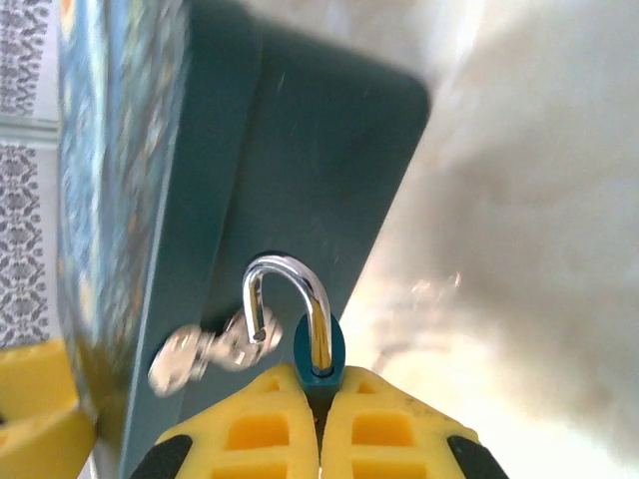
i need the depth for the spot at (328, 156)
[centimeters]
9.8cm, roughly.
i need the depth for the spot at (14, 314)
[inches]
Around 25.1in.
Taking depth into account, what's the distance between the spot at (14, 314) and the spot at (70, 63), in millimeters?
Estimated: 672mm.
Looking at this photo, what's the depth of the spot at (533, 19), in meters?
Maybe 0.093m.
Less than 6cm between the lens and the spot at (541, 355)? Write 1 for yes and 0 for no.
0
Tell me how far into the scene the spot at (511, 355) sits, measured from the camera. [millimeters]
Roughly 102mm.
